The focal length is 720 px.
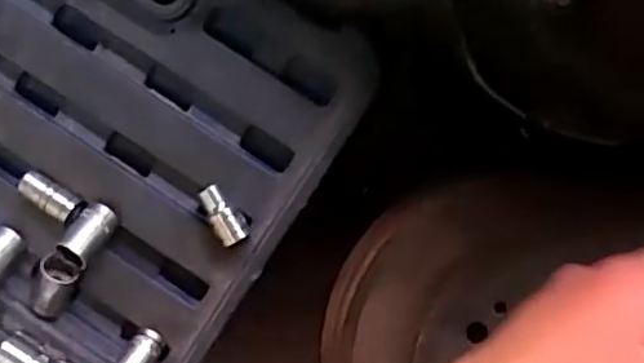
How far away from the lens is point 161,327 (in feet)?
1.519

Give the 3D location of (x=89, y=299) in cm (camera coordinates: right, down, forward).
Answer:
(-15.9, 8.0, 47.0)

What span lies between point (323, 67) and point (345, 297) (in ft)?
0.482

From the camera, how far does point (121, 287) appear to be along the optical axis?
1.517 ft

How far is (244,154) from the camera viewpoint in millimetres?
463

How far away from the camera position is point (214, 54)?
1.494 feet

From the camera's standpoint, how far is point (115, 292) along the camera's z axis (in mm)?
463

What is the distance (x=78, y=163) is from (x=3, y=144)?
0.055m

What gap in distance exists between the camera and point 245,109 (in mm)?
459

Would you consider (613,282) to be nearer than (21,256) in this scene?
Yes

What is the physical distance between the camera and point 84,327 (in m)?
0.463

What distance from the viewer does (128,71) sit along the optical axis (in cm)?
46.0

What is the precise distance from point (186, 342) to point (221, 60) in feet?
0.607

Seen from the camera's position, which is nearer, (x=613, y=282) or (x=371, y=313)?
(x=613, y=282)

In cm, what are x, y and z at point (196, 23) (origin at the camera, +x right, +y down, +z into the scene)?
(-8.0, -9.9, 45.1)

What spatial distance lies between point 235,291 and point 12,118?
0.187 m

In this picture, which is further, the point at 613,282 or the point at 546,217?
the point at 546,217

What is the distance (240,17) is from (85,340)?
0.235 m

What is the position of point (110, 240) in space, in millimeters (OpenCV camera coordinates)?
(-140, 39, 458)

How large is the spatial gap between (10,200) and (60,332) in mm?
94

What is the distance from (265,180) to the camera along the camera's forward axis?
0.460m
